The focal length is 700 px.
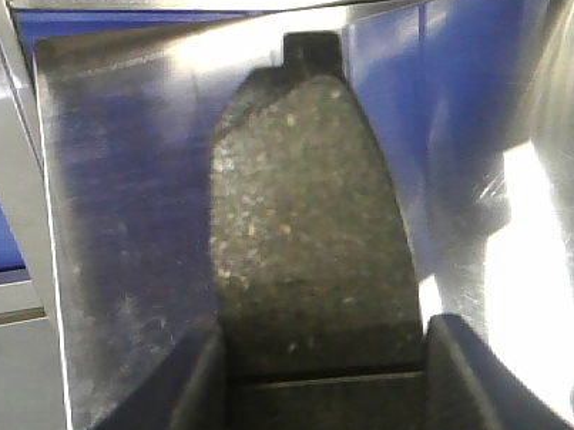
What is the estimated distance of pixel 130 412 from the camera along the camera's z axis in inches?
3.49

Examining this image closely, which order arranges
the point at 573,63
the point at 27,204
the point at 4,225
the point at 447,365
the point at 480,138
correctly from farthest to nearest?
the point at 4,225 > the point at 27,204 > the point at 573,63 > the point at 480,138 > the point at 447,365

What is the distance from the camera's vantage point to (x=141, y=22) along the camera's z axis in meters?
0.634

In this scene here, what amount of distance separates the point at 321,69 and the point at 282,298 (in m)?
0.038

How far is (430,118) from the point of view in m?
0.579

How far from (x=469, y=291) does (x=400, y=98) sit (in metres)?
0.190

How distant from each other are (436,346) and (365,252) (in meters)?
0.018

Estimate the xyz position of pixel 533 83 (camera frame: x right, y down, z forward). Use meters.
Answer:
(0.220, -0.118, 0.615)

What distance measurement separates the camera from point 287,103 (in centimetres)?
11.4

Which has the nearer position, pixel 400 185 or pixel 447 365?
pixel 447 365

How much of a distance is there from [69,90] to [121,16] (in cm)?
10.5

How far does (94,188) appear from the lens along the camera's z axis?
1.675ft

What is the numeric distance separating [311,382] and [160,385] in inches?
1.07

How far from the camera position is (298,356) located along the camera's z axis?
0.112 m

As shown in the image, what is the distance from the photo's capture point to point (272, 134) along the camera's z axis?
0.375 ft

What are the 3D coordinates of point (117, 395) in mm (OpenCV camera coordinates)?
(-98, 104, 422)

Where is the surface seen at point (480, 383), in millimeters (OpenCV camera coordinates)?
(25, 22, 92)

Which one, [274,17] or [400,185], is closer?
[400,185]

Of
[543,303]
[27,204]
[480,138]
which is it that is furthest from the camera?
[27,204]

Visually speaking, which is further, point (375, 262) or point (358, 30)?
point (358, 30)

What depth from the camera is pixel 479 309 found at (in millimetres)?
471

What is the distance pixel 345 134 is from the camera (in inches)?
4.49

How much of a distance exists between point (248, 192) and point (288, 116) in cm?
1.4
